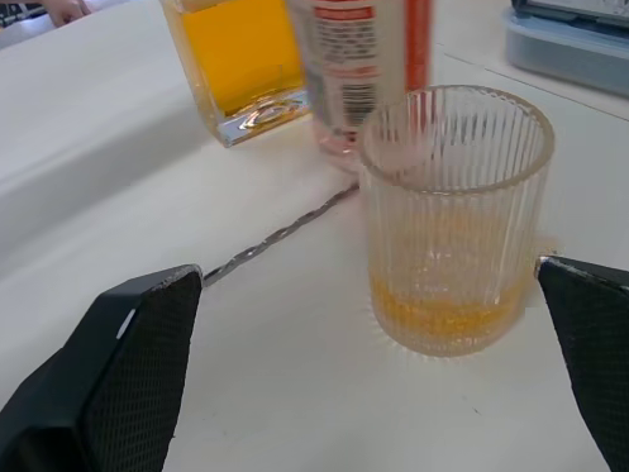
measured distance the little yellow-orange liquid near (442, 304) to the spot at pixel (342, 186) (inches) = 5
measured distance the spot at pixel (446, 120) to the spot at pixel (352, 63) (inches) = 2
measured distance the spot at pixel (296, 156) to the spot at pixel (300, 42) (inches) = 5
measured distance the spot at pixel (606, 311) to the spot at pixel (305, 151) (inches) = 11
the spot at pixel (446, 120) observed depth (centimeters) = 20
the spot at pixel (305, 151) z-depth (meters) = 0.34
